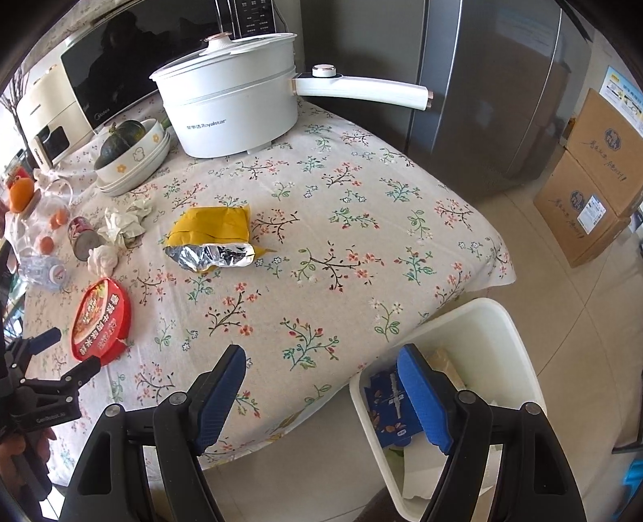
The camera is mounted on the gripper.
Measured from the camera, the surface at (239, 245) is 208 millimeters away.
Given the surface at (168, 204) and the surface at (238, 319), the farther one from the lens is the surface at (168, 204).
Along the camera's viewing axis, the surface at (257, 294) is 227 millimeters out.
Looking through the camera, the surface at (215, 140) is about 314 millimeters away.
